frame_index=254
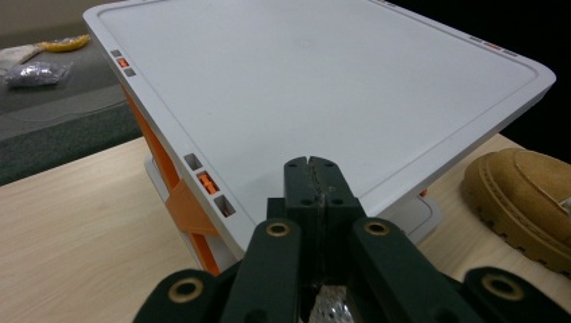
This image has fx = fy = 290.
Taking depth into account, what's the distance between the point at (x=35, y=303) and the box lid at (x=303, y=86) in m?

Around 0.272 m.

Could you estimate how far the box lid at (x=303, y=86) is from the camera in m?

I'd say 0.171 m.

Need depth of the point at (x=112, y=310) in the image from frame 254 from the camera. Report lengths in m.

0.234 m, roughly.

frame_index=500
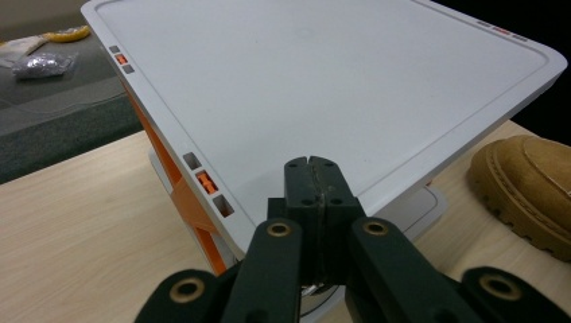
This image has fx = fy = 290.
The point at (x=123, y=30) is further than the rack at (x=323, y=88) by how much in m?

My estimate is 0.035 m.

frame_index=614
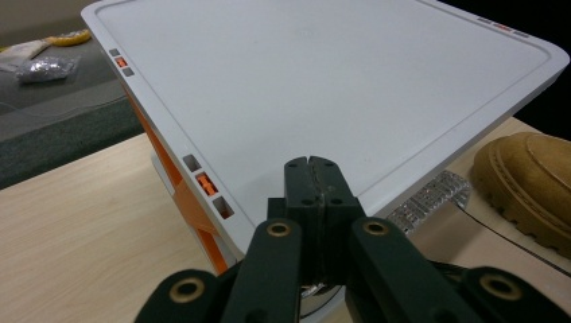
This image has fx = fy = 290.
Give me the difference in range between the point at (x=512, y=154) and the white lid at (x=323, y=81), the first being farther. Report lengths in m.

The point at (x=512, y=154) sits 0.125 m further back.

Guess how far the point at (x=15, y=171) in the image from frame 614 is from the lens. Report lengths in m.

Somewhere near 1.115 m.

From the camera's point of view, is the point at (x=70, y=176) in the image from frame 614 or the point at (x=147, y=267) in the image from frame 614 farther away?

The point at (x=70, y=176) in the image from frame 614 sits farther back.

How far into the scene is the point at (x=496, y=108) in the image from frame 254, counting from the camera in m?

Depth: 0.160 m.

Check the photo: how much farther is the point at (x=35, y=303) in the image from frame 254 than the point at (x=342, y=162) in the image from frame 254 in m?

The point at (x=35, y=303) in the image from frame 254 sits 0.105 m further back.

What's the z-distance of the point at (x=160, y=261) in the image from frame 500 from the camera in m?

The camera is 0.265 m from the point at (x=160, y=261) in the image from frame 500.

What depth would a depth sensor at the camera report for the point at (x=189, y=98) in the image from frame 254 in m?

The point at (x=189, y=98) in the image from frame 254 sits about 0.155 m away.

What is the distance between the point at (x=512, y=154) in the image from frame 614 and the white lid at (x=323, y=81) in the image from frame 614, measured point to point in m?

It's about 0.245 m.

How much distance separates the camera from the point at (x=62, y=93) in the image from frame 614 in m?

Close to 1.441 m.

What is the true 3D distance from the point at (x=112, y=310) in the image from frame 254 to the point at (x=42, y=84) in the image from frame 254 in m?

It's about 1.767 m.

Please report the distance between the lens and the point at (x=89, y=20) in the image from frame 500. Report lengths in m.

It's about 0.202 m away.

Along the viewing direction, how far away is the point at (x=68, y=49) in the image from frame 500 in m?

About 1.686 m from the camera.

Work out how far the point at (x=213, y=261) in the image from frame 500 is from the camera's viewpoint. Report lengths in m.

Estimated at 0.212 m.

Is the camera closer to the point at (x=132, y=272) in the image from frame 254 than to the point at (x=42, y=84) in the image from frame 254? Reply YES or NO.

YES

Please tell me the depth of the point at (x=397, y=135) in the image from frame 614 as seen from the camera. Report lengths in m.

0.138 m or so.

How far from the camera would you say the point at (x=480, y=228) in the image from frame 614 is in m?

Around 0.297 m.

